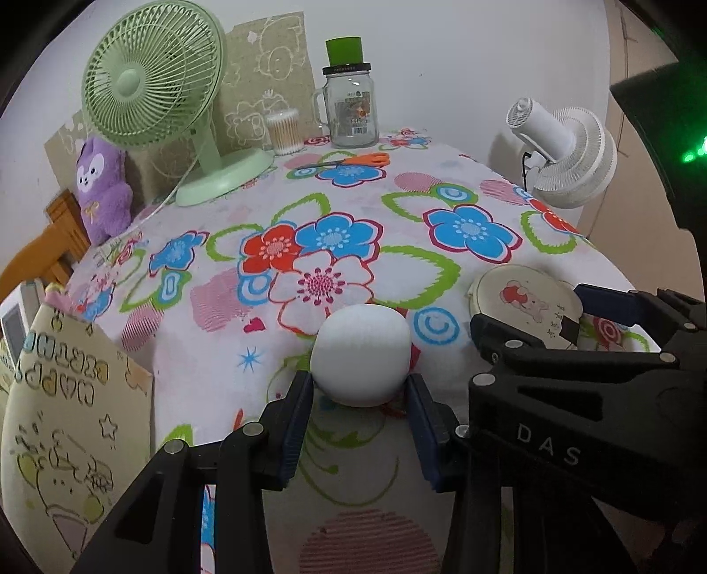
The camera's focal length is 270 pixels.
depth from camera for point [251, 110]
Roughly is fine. Around 38 centimetres.
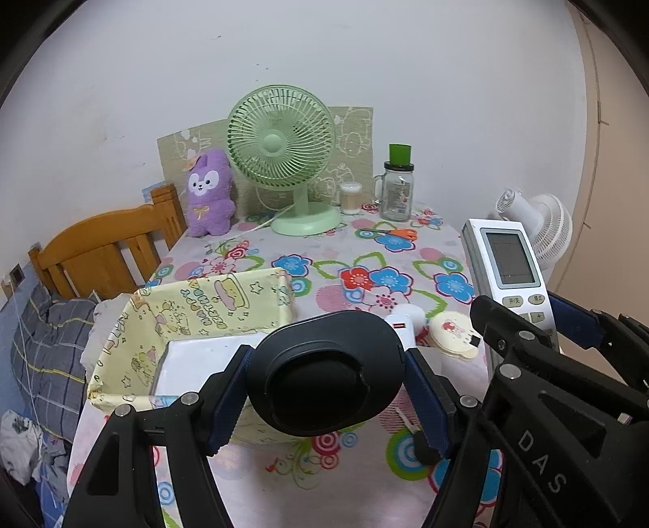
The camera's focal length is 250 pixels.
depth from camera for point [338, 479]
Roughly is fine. Around 17 centimetres.
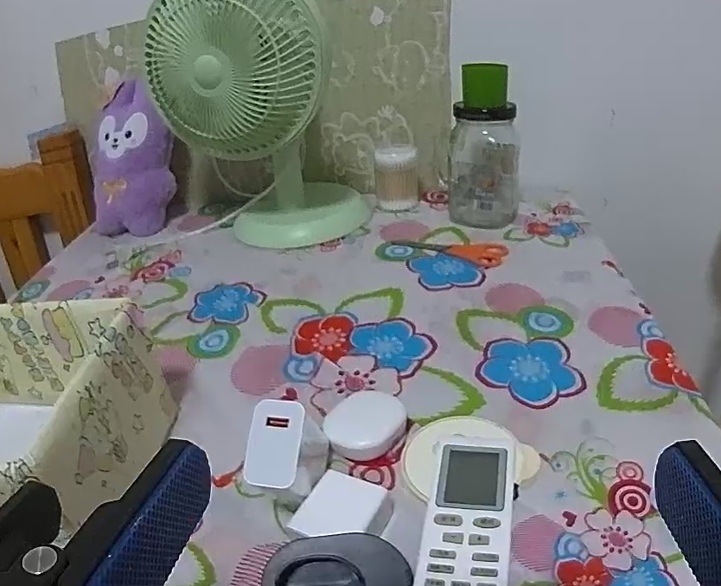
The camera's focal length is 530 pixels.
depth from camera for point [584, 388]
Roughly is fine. Around 35 centimetres.
